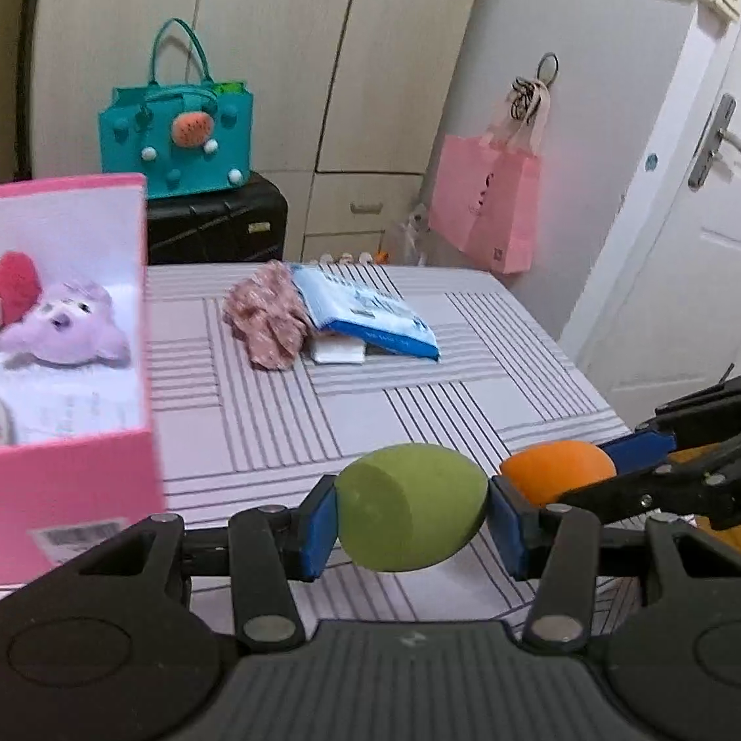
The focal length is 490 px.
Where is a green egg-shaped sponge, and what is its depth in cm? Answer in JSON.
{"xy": [409, 501], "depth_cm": 12.6}
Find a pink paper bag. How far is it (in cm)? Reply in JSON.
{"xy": [486, 184], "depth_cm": 104.8}
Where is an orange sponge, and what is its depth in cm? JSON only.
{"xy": [541, 472], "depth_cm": 20.7}
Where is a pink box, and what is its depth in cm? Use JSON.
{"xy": [12, 531], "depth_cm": 15.6}
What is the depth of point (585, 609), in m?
0.064
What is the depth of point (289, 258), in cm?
131.3
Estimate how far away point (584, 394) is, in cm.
45.7
